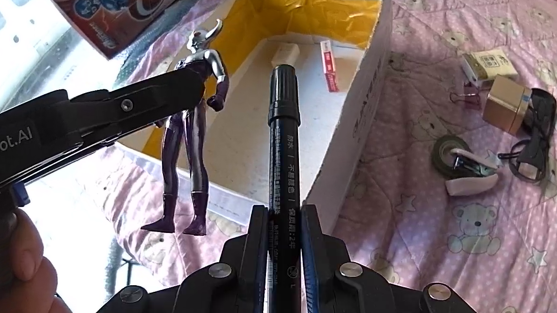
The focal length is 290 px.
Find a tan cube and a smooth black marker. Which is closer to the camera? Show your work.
Tan cube: pixel (505, 106), depth ≈ 25.3 cm
Smooth black marker: pixel (283, 175), depth ≈ 12.5 cm
Comparison: 12.5 < 25.3
Answer: smooth black marker
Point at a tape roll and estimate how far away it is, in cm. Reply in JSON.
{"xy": [446, 156], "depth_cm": 28.2}
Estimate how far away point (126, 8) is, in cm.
63.5
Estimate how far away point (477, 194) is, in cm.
25.4
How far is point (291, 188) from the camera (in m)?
0.123
